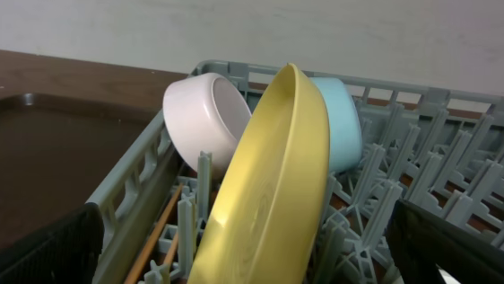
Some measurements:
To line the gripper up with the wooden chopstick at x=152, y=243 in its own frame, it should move 79 millimeters to the left and 134 millimeters down.
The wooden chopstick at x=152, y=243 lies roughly 195 millimeters from the fingertips.
